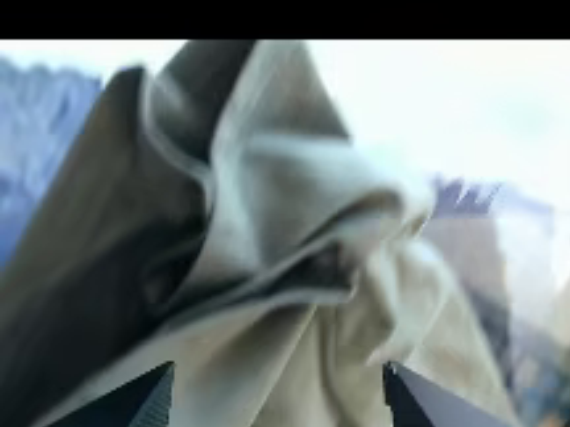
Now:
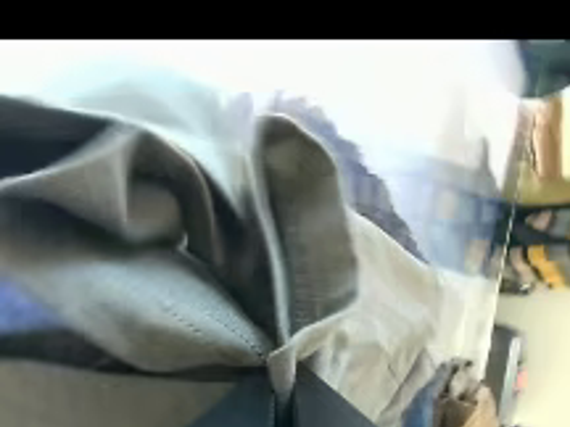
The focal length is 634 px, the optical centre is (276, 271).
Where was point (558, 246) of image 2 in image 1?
out of view
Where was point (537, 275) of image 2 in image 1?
out of view
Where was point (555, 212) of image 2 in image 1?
out of view
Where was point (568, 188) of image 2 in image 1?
out of view
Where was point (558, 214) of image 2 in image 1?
out of view
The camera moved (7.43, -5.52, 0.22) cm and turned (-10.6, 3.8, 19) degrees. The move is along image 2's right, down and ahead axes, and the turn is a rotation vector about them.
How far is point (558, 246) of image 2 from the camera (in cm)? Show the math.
In image 1: out of view, so can't triangulate
Depth ≈ 107.4 cm
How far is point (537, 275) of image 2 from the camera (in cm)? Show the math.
In image 1: out of view, so can't triangulate
Depth ≈ 113.8 cm
